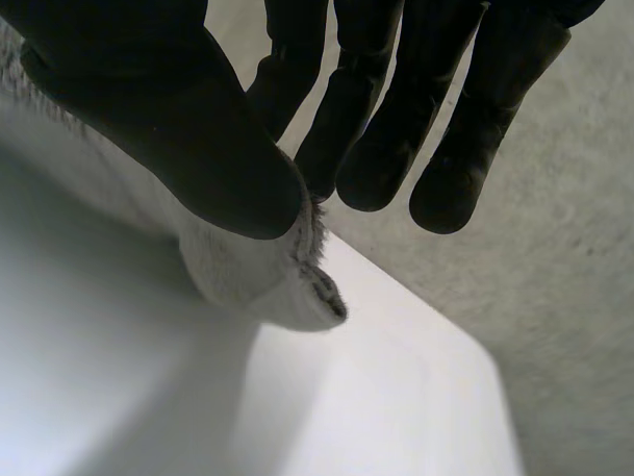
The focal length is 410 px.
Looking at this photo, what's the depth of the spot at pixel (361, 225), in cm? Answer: Depth: 66.3 cm.
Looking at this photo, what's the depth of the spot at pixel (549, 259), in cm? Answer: Depth: 60.1 cm.
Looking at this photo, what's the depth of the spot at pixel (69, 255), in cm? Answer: Depth: 33.1 cm.
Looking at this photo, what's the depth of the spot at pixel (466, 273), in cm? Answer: Depth: 63.9 cm.
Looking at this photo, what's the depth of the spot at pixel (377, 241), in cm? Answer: Depth: 66.3 cm.
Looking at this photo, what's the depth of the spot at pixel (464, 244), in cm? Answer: Depth: 62.8 cm.
